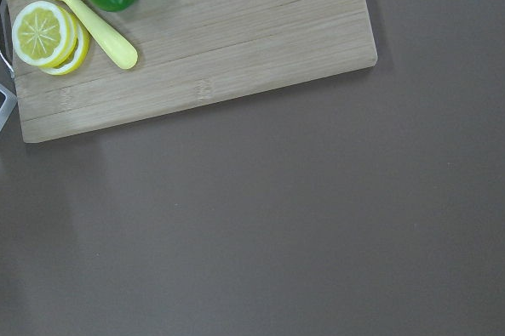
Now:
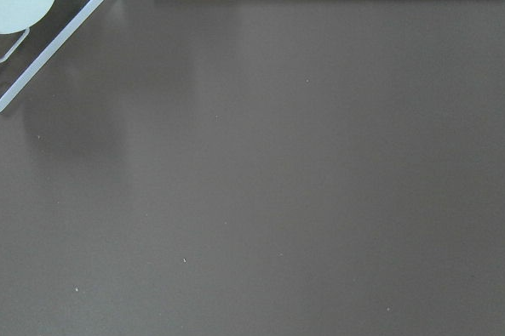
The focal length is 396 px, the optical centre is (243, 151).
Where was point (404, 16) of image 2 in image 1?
[258, 120]
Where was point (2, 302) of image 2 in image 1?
out of view
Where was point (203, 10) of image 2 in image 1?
[68, 152]
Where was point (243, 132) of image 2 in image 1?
[124, 267]
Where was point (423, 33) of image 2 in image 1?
[282, 134]
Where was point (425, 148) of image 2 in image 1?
[308, 259]
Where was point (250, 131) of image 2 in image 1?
[130, 265]
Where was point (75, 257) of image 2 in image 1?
out of view
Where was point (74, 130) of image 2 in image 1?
out of view
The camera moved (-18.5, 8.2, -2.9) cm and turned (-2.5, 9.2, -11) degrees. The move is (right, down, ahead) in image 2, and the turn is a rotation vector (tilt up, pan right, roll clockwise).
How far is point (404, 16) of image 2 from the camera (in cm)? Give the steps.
Same point in image 1: (258, 120)
Lens distortion: small
Without the rotation = (258, 120) rotated by (2.5, -9.2, 11) degrees = (202, 100)
Parallax in x = 202 - 404 = -202 px
Pixels from centre = 202 - 243 = -41 px
Depth = (focal length * move right - pixels from centre * move ahead) / parallax = (396 * (-18.5) - (-41) * (-2.9)) / (-202) = (-7326 - 118.9) / (-202) = -7444.9 / (-202) = 36.9 cm
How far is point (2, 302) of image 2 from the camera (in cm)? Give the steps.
Same point in image 1: out of view, so can't triangulate
Depth by eye: about 38.8 cm
